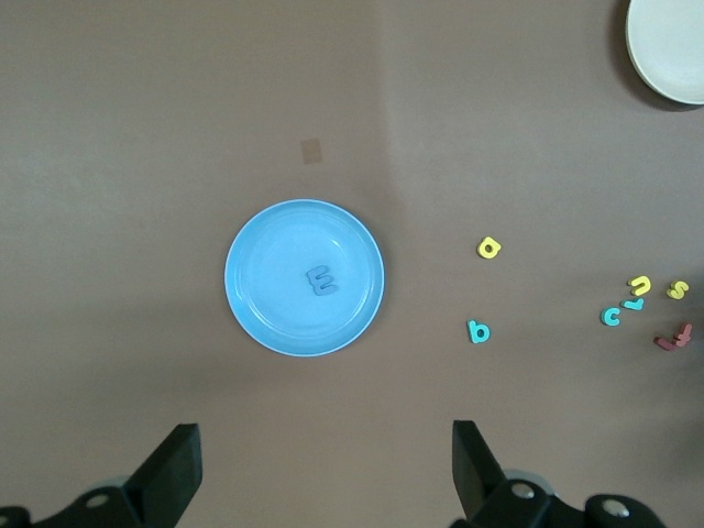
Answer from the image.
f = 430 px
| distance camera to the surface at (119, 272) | 54 centimetres |
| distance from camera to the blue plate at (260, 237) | 54 centimetres |
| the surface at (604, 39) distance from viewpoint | 54 centimetres |
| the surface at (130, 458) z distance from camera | 57 centimetres |
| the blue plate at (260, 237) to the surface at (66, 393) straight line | 33 centimetres |
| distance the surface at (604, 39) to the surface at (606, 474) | 59 centimetres |
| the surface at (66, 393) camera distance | 56 centimetres |
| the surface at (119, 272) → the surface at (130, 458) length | 25 centimetres |
